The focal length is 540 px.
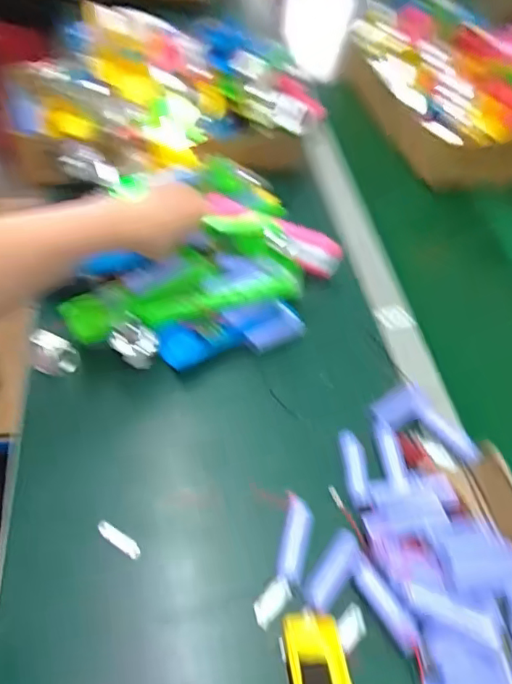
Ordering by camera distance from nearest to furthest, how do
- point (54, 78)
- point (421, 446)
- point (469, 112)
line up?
1. point (421, 446)
2. point (54, 78)
3. point (469, 112)

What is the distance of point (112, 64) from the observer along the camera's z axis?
0.753 metres

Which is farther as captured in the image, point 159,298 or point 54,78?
point 54,78

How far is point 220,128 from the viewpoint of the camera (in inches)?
32.30

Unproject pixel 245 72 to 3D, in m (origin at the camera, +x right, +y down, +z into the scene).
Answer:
(-0.019, -0.341, 0.777)

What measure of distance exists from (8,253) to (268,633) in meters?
0.364

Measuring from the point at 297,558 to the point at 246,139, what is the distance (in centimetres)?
61.9

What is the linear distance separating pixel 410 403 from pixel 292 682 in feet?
0.975

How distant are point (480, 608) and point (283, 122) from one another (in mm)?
679

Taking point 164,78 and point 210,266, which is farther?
point 164,78

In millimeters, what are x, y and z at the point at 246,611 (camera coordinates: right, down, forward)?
(-7, 214, 398)

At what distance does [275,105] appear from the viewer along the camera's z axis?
2.672 feet

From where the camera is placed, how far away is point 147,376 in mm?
559

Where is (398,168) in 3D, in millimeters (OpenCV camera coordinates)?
(217, -261, 932)

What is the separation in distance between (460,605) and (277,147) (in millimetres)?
685

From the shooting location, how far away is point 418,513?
1.482 ft

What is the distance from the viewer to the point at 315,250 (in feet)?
2.230

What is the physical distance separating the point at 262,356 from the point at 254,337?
22 millimetres

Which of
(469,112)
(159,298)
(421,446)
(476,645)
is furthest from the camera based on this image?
(469,112)

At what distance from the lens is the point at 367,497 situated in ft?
1.531

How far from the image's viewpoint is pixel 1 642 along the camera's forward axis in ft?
1.245

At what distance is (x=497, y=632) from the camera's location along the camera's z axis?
387mm

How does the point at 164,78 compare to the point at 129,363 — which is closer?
the point at 129,363
